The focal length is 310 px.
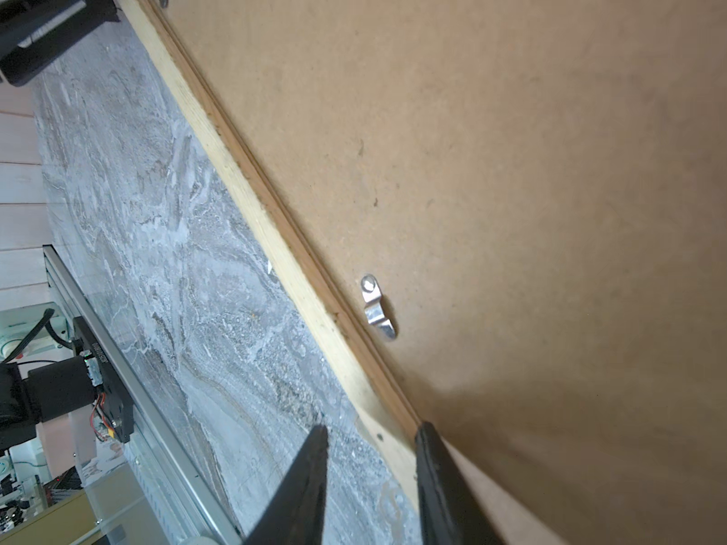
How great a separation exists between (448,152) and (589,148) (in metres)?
0.03

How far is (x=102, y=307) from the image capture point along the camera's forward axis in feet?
1.24

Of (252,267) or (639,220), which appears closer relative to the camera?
(639,220)

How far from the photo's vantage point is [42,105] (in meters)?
0.40

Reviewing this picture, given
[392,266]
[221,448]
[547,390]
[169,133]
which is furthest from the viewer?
[221,448]

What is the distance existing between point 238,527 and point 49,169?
0.51 meters

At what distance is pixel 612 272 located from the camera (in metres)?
0.07

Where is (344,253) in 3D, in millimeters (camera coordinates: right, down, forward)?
(-8, -7, 117)

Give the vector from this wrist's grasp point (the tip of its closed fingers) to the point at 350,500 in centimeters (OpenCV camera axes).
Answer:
(-0.8, 5.7, 5.7)

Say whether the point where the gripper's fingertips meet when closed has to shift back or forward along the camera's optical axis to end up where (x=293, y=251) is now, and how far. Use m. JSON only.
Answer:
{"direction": "forward", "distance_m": 0.032}

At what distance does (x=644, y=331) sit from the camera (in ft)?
0.22

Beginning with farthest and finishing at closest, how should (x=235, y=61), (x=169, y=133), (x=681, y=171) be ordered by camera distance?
(x=169, y=133) → (x=235, y=61) → (x=681, y=171)

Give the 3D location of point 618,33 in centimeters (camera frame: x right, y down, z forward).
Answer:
(5.2, -4.6, 6.0)

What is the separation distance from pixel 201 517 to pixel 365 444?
0.815 feet

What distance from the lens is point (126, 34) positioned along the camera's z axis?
0.22 meters

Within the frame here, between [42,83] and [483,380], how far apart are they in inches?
23.09

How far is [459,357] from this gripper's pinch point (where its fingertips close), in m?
0.04

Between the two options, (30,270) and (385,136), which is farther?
(30,270)

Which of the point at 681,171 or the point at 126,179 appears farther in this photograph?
the point at 126,179

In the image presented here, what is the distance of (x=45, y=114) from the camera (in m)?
0.40

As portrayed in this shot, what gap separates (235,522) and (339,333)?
22.1 centimetres

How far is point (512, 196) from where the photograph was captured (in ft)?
0.25

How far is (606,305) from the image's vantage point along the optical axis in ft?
0.23

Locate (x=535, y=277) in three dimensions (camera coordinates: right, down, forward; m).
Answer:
(0.045, 0.001, 0.078)

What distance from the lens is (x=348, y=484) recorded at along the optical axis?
0.496 feet

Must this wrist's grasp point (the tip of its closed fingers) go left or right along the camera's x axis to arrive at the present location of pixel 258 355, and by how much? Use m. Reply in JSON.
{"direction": "left", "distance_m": 0.063}

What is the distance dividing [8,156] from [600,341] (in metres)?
0.78
